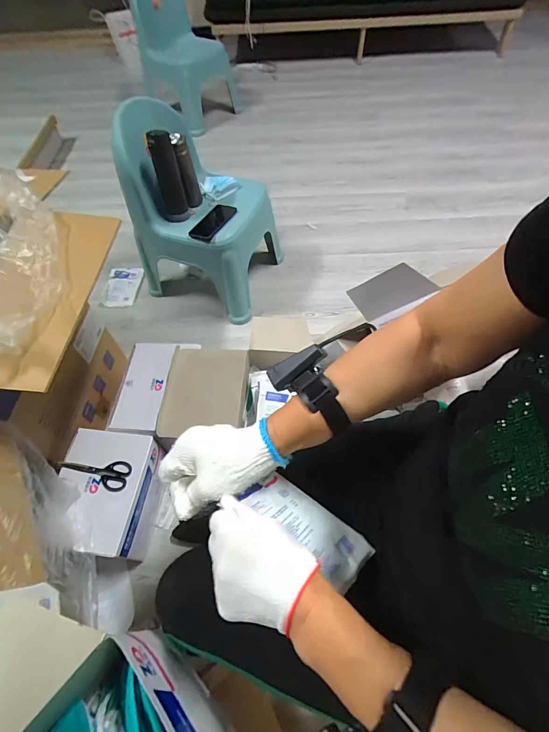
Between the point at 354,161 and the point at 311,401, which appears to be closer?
the point at 311,401

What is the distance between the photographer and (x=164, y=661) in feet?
1.384

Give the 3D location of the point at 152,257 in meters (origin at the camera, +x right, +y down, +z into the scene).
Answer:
(-0.415, -0.369, 1.212)

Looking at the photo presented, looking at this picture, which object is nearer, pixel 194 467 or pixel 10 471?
pixel 194 467

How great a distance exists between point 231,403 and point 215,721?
0.607 meters

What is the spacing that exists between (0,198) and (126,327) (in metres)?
0.611

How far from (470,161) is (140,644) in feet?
8.016

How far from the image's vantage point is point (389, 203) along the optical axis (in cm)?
170.7

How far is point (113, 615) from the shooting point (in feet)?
2.859

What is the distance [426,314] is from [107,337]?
3.226ft

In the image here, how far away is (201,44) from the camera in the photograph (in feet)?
6.361

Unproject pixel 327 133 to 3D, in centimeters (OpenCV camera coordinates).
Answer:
(30.8, -136.6, 209.4)

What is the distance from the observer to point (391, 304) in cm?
84.5

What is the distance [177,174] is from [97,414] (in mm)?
742

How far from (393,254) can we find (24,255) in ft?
4.359

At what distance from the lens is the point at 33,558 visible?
1.799 feet

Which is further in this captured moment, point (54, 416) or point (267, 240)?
point (267, 240)

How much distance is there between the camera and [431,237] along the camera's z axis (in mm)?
1555

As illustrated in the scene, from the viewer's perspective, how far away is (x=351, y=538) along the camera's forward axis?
0.415m

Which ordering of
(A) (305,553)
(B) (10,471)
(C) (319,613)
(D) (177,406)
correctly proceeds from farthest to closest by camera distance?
1. (D) (177,406)
2. (B) (10,471)
3. (A) (305,553)
4. (C) (319,613)

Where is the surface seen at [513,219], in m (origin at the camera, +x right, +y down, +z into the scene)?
(1.059, -0.651, 1.583)

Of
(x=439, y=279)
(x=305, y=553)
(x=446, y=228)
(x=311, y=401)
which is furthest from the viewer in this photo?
(x=446, y=228)

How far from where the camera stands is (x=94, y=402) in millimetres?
1018
